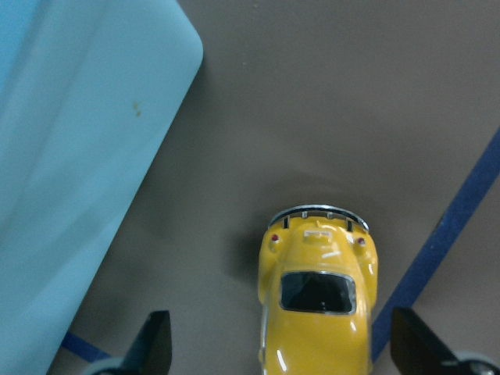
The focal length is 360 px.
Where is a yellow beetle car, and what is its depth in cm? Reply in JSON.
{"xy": [318, 262], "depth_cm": 13.4}
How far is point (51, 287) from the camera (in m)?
0.129
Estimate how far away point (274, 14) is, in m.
0.153
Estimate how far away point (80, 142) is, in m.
0.092
